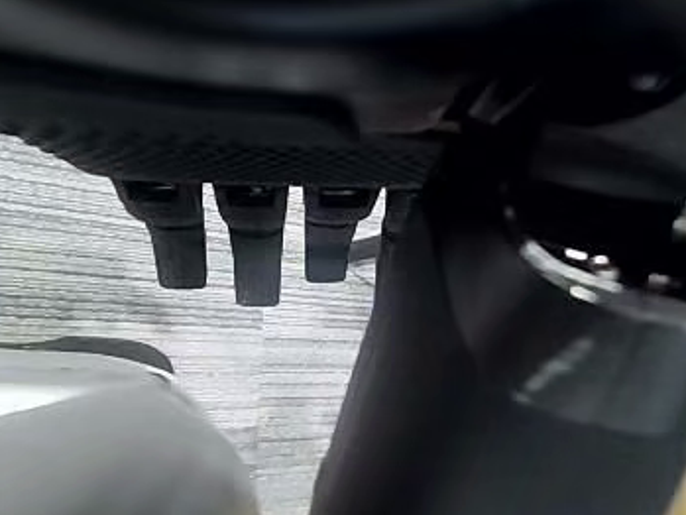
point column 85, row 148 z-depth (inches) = 3
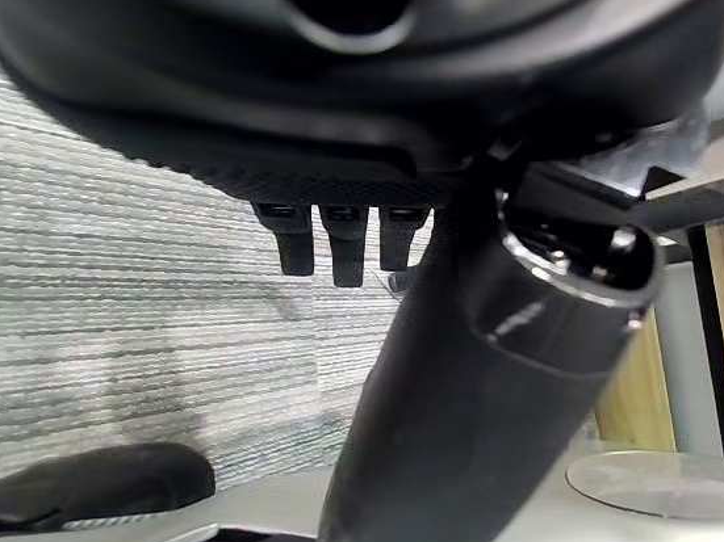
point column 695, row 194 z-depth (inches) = 9
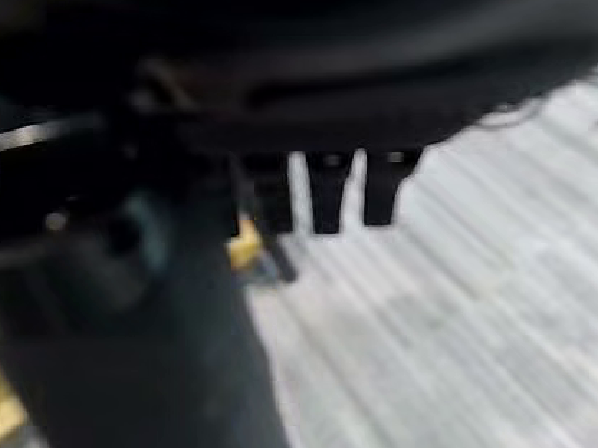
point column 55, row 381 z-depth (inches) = 3
